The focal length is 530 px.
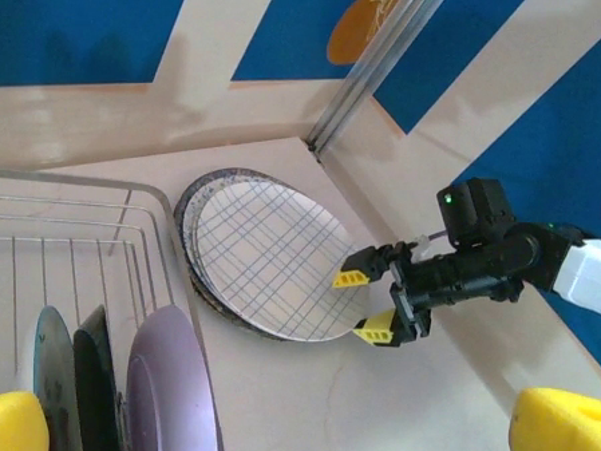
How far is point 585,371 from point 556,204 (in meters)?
0.243

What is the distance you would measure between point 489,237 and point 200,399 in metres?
0.363

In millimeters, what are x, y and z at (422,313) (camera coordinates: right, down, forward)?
(140, 102, 619)

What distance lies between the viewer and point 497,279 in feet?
1.822

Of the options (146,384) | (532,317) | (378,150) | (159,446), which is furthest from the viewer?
(378,150)

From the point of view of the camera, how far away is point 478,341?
0.877m

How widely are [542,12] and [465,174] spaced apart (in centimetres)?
24.7

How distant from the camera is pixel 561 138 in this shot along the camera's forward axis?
73.2 cm

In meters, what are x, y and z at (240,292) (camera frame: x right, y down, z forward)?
(-0.074, 0.081, 0.638)

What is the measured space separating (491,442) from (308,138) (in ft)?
1.925

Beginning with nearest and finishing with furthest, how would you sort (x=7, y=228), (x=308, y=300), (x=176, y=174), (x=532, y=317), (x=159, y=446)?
(x=159, y=446) < (x=7, y=228) < (x=308, y=300) < (x=176, y=174) < (x=532, y=317)

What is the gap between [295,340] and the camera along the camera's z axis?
26.51 inches

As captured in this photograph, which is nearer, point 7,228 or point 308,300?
point 7,228

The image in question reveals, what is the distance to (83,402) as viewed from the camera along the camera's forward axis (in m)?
0.322

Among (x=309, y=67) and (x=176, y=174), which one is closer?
(x=176, y=174)

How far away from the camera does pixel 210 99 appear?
744 millimetres

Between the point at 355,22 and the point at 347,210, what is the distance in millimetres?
300

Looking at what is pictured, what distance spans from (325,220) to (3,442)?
713mm

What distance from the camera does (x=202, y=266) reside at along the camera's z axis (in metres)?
0.629

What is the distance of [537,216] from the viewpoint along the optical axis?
775 millimetres

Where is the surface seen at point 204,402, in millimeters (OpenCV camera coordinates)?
(-63, 116, 342)

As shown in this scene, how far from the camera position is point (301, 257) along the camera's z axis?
72.4cm
